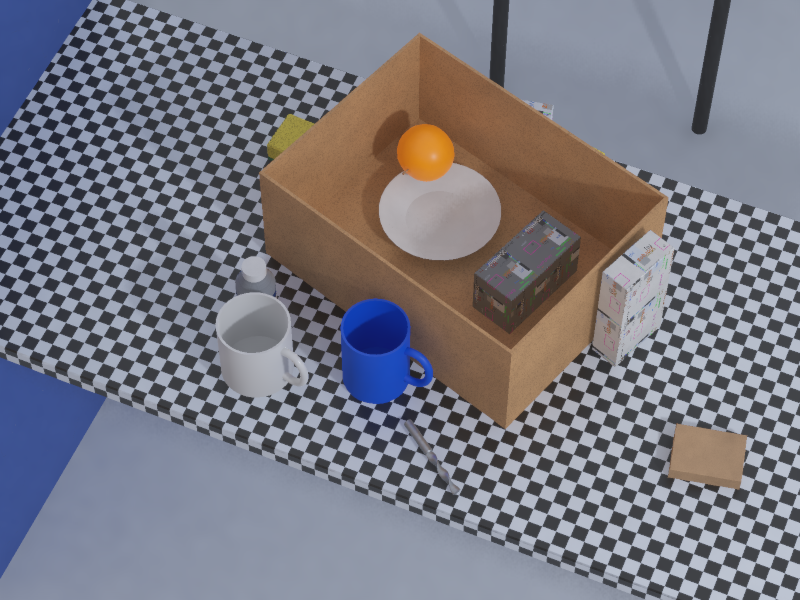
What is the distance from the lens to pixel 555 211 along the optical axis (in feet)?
9.294

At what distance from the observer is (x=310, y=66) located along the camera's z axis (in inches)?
117.09

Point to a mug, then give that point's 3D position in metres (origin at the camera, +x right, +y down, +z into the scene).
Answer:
(378, 352), at (-0.027, 0.065, 2.709)

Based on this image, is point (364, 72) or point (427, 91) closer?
point (427, 91)

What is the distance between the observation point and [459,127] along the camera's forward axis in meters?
2.862

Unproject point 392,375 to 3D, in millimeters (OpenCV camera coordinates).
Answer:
(-9, 91, 2627)

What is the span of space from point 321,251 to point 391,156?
255mm

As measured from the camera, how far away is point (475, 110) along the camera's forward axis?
9.208 feet

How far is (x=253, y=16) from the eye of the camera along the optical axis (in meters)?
4.123

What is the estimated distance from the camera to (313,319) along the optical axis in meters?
2.742

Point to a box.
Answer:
[707, 456]

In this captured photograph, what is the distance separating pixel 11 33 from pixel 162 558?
1.008 meters

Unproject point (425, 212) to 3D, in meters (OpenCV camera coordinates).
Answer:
(0.033, -0.114, 2.827)

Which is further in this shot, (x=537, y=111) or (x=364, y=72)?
(x=364, y=72)

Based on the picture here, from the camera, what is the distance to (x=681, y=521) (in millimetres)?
2581

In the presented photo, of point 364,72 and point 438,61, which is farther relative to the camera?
point 364,72

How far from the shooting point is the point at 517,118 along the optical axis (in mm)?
2749

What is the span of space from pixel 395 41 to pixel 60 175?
133.6 centimetres

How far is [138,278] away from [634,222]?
63.4 cm
